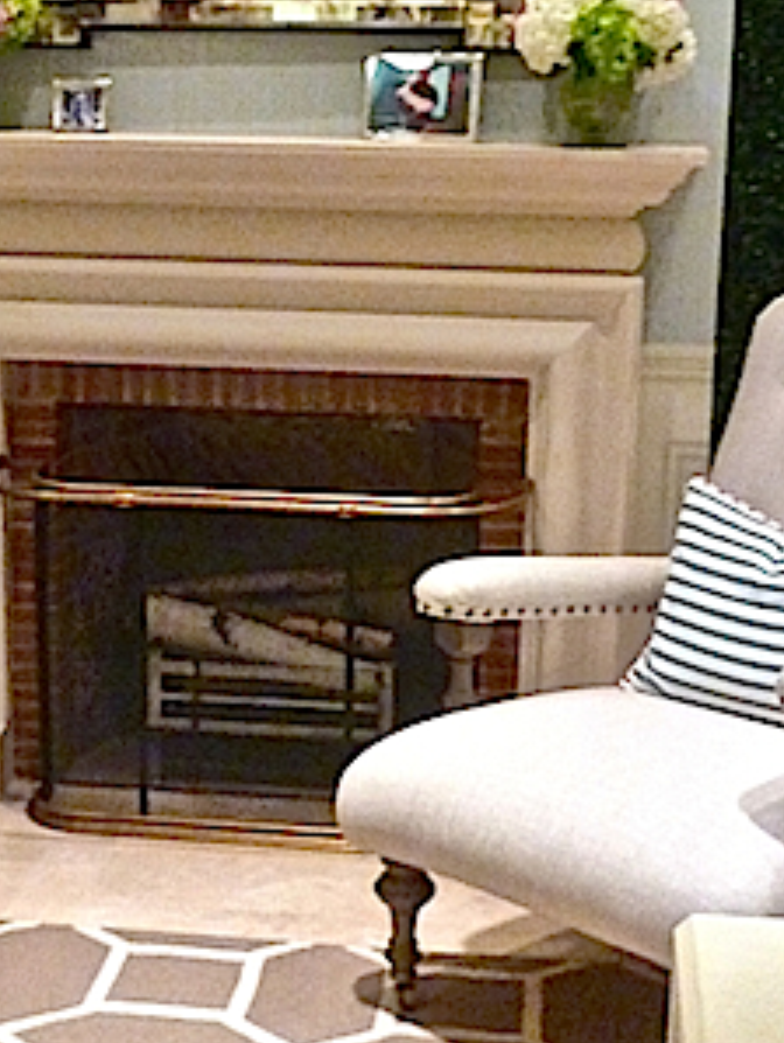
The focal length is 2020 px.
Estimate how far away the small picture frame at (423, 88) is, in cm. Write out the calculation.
Edges: (365, 93), (481, 93)
Physical span ≈ 21.5 cm
Apparent span = 481 - 365 = 116 px
Depth = focal length · physical span / apparent span = 2020 · 21.5 / 116 = 374.4 cm
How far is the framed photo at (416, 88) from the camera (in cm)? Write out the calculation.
Edges: (365, 93), (481, 93)
Physical span ≈ 21.5 cm
Apparent span = 481 - 365 = 116 px
Depth = focal length · physical span / apparent span = 2020 · 21.5 / 116 = 374.4 cm
